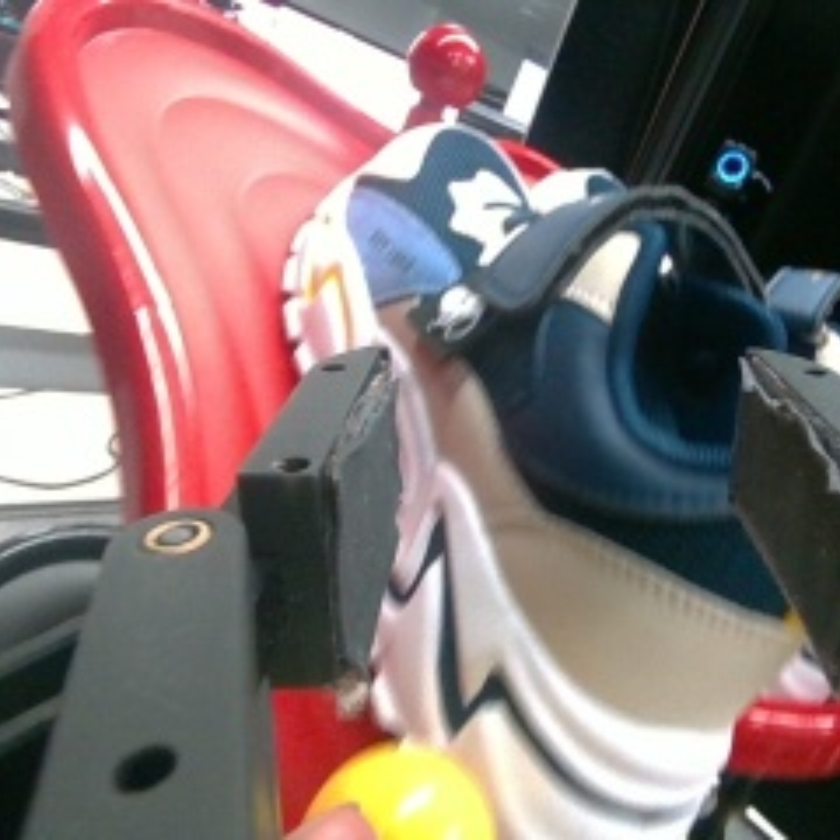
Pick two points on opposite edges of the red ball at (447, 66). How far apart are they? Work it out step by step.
Actual span ≈ 3.1 cm
Opposite edges: (407, 66), (484, 66)
Apparent span = 484 - 407 = 77 px
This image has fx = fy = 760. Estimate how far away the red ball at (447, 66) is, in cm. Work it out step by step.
Distance from the camera = focal length · actual span / apparent span = 760 · 3.1 / 77 = 30.6 cm
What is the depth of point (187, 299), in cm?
19.4
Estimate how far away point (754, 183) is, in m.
1.387
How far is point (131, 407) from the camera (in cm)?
17.4
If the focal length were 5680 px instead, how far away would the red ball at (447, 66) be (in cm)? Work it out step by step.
Distance from the camera = focal length · actual span / apparent span = 5680 · 3.1 / 77 = 228.7 cm
